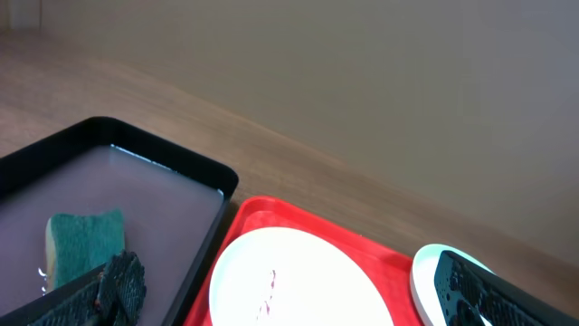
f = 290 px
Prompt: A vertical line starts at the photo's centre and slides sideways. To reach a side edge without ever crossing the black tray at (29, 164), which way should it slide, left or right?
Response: right

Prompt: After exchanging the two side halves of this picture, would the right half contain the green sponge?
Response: yes

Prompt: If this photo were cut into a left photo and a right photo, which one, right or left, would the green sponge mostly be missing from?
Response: right

